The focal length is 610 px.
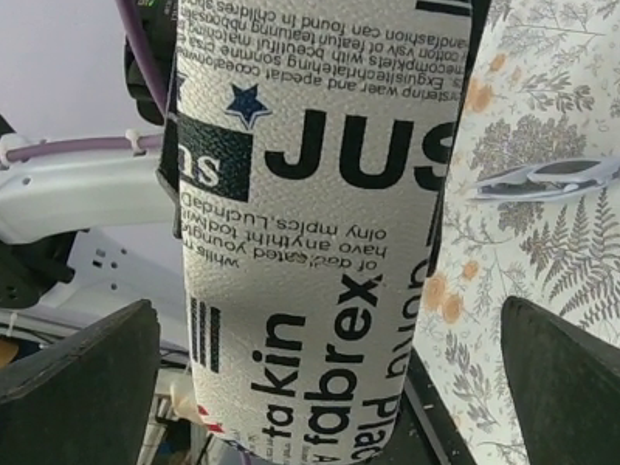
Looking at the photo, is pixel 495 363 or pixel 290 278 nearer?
pixel 290 278

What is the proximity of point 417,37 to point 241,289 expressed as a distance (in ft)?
0.225

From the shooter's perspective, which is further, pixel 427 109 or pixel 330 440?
pixel 330 440

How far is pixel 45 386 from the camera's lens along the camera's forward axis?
91 mm

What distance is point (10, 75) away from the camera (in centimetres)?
76.2

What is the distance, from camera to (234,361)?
157 millimetres

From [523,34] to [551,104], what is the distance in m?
0.110

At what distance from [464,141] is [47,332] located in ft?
1.950

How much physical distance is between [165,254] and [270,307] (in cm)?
78.7

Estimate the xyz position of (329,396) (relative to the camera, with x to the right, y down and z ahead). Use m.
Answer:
(0.005, 0.043, 0.160)

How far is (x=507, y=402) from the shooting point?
0.451 meters

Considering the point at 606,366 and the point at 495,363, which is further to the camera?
the point at 495,363

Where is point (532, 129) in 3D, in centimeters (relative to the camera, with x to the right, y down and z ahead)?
(19.5, -9.0, 52.4)

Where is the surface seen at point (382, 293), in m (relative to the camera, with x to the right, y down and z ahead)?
(0.017, 0.014, 0.143)

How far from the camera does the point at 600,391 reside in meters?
0.091

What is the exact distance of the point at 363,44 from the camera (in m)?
0.116

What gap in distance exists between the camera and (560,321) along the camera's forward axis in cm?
11.8

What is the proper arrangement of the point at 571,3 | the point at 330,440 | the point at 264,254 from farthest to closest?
1. the point at 571,3
2. the point at 330,440
3. the point at 264,254

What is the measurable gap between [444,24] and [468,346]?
0.438m

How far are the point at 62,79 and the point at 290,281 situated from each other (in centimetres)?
73.2

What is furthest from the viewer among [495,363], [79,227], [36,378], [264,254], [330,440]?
[495,363]

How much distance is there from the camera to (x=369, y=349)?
152 mm

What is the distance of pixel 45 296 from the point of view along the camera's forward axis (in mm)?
476
